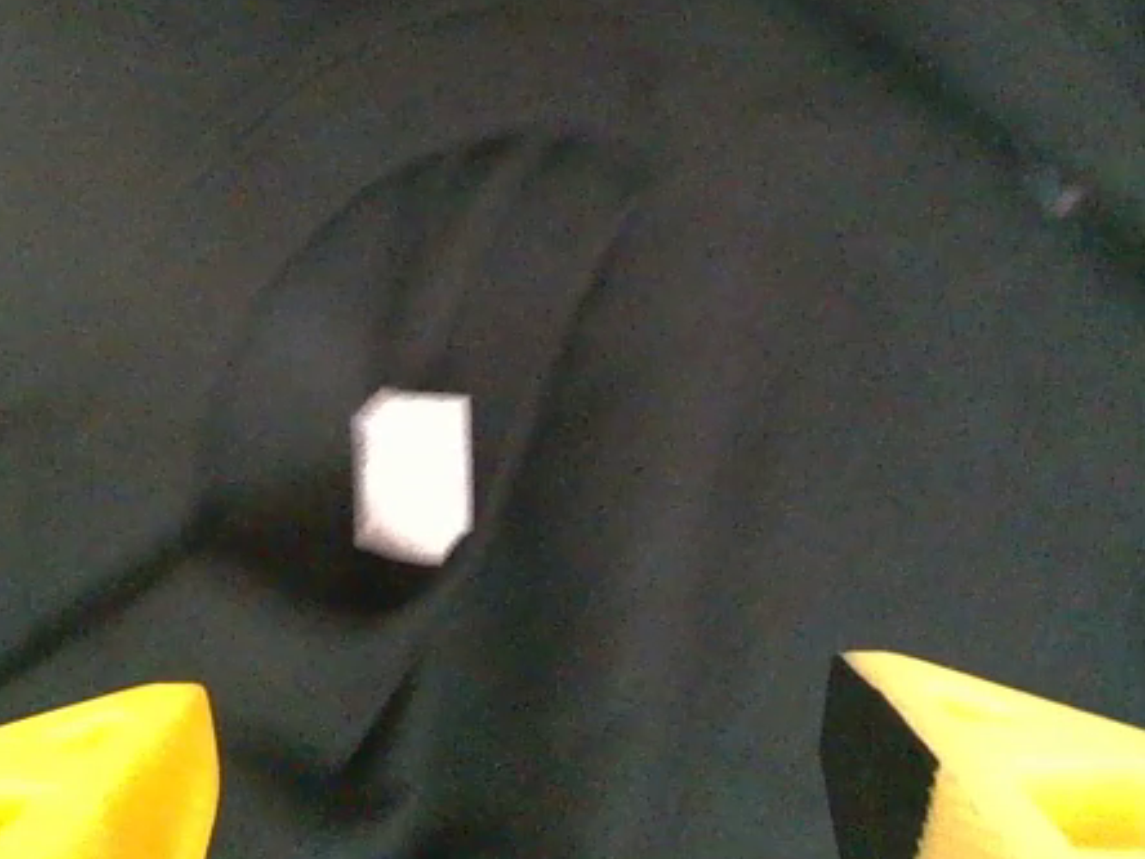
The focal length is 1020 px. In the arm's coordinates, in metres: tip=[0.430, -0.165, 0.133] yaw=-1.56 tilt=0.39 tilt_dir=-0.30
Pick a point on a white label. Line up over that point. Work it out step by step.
White label: pixel (411, 478)
Where the gripper would land: (453, 456)
Offset right in the picture ≈ -0.009 m
Offset up in the picture ≈ -0.004 m
Picture right, in the arm's axes = (cos(yaw), sin(yaw)) = (cos(-1.56), sin(-1.56)) = (0.011, -1.000)
Picture up, in the arm's axes = (-sin(yaw), cos(yaw)) = (1.000, 0.011)
Move = offset right × picture right + offset up × picture up = -0.009 × (0.011, -1.000) + (-0.004) × (1.000, 0.011) = (-0.004, 0.009) m
New position = tip + move = (0.430, -0.165) + (-0.004, 0.009) = (0.426, -0.156) m
Length of the move = √((-0.004)² + 0.009²) = 0.010 m
Already lined up (within 0.02 m)? 0.010 < 0.02, so yes
